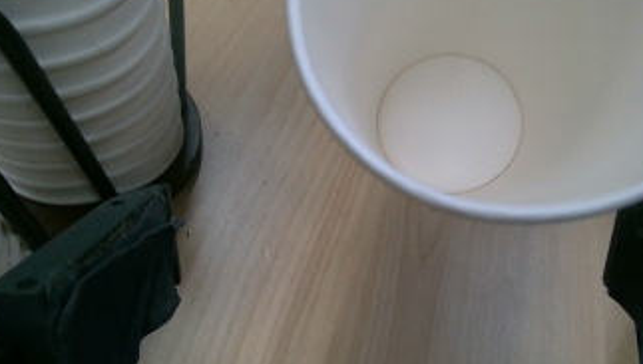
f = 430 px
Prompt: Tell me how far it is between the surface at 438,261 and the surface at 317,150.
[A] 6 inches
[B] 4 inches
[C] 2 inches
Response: [B] 4 inches

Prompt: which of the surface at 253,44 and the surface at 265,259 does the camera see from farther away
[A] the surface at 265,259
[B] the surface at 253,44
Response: [B] the surface at 253,44

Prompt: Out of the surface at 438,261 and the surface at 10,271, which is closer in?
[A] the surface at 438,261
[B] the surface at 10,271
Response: [B] the surface at 10,271

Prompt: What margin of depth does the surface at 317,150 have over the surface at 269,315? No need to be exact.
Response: 2 inches

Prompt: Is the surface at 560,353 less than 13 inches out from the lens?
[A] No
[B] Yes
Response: [B] Yes

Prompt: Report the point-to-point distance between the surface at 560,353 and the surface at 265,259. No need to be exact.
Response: 6 inches

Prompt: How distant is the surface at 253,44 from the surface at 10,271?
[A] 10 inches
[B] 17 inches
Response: [A] 10 inches

